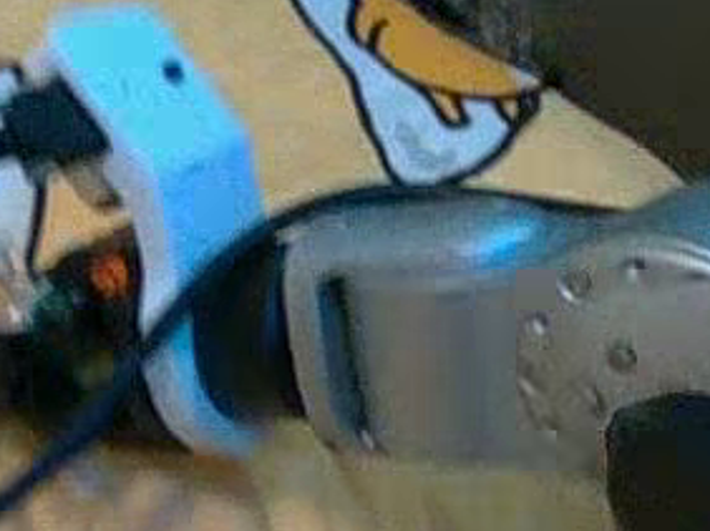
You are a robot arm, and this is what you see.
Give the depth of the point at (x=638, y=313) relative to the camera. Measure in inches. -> 7.8 in.
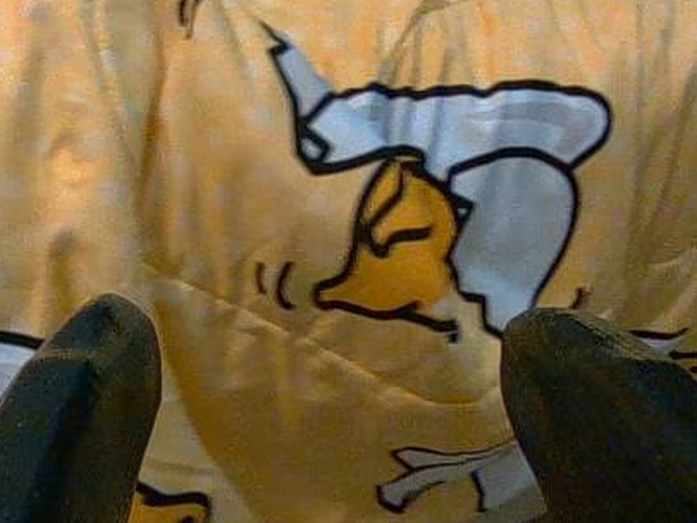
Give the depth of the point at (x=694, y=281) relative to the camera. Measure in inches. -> 21.3 in.
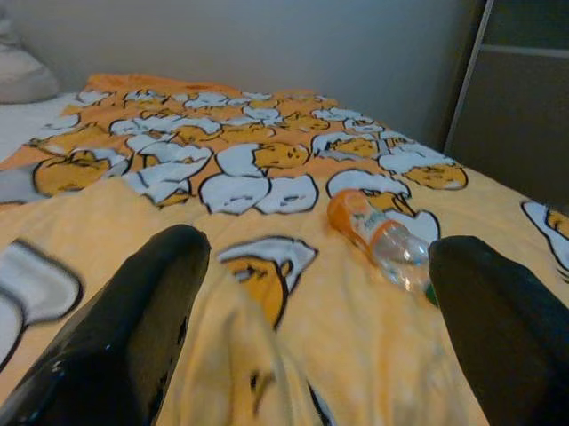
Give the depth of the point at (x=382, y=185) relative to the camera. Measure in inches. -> 23.4 in.
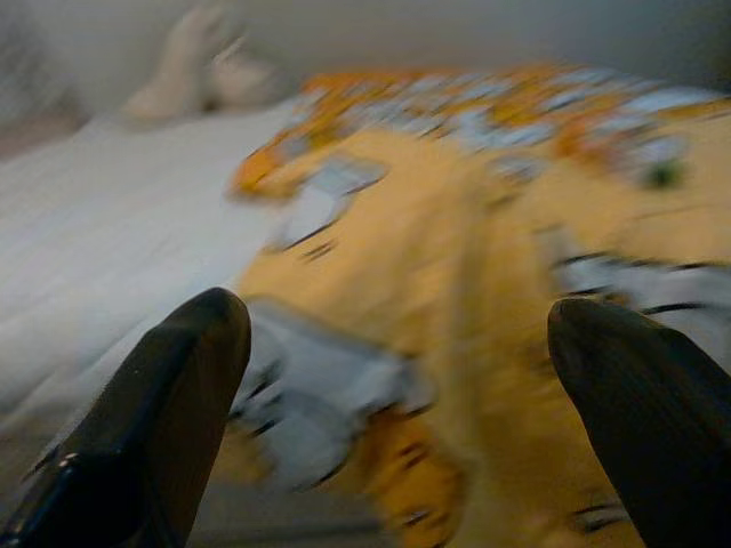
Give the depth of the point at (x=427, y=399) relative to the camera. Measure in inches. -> 16.8 in.
